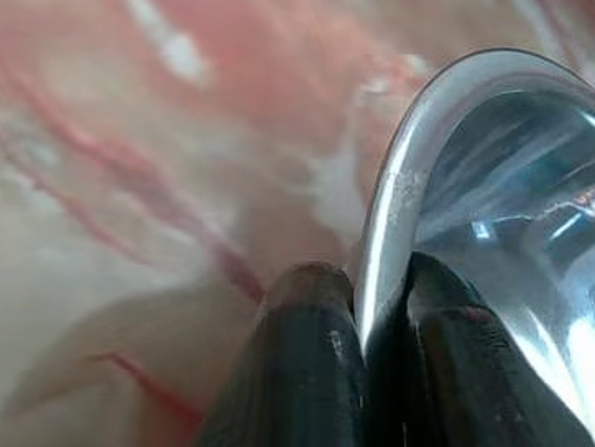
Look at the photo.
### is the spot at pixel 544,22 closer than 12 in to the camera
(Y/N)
N

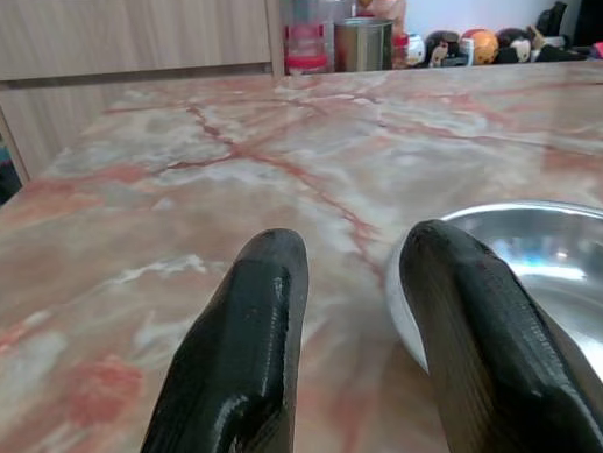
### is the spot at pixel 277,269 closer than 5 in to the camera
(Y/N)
Y

